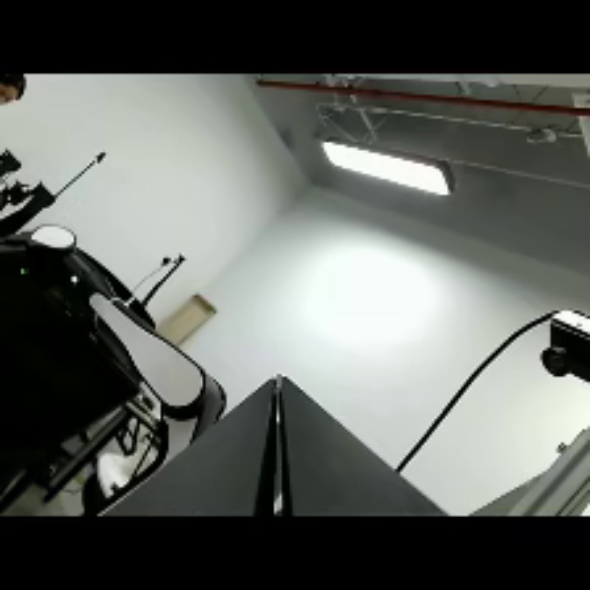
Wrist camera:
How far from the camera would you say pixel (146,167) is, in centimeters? Approximately 456.0 centimeters
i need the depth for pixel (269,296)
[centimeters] Approximately 489.7 centimeters
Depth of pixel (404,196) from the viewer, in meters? Approximately 4.960 meters
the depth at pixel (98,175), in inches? Approximately 170.9 inches
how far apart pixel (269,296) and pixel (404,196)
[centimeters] Approximately 131.5 centimeters
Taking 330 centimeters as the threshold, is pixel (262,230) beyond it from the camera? Yes
